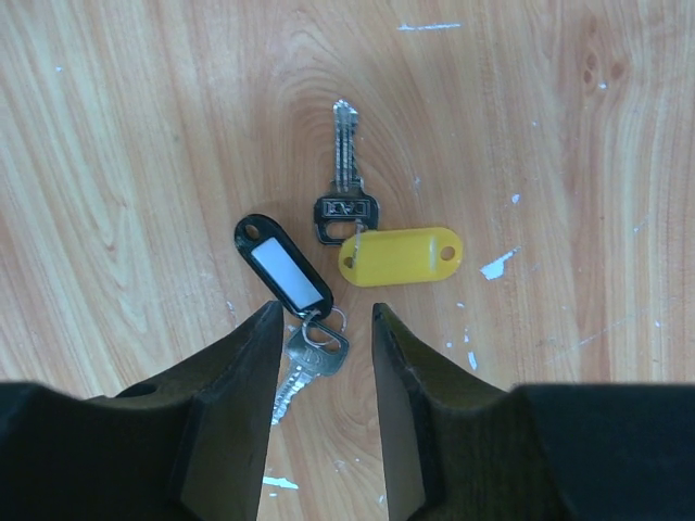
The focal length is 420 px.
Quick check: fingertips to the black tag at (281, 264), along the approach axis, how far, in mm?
Moving straight along its axis, the tool tip reaches the level of the black tag at (281, 264) after 19 millimetres.
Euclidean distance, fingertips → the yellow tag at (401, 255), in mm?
From the fingertips, the distance to the yellow tag at (401, 255) comes to 38 millimetres.
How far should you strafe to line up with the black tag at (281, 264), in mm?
The left/right gap between the gripper fingers and the black tag at (281, 264) measures 17 millimetres to the left.
